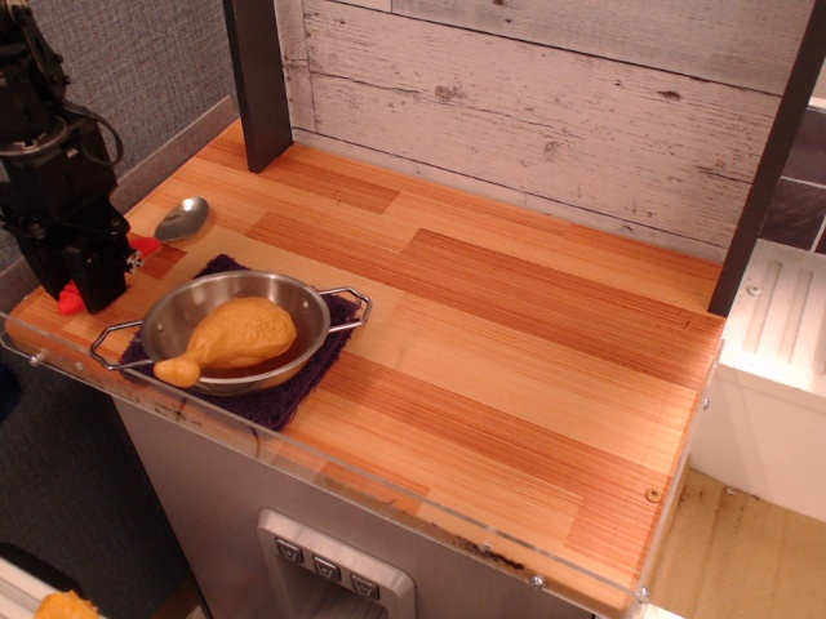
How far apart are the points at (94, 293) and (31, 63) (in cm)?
12.6
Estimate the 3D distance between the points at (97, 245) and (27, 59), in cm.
10.0
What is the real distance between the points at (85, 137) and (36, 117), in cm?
3.5
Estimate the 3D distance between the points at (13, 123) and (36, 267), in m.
0.10
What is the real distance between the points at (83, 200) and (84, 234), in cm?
1.9
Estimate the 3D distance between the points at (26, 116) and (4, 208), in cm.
9.1
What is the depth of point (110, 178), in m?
0.44
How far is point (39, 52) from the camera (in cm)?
37.5
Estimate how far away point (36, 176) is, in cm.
40.0
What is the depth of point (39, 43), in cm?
38.0
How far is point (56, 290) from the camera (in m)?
0.47
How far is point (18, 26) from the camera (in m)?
0.36
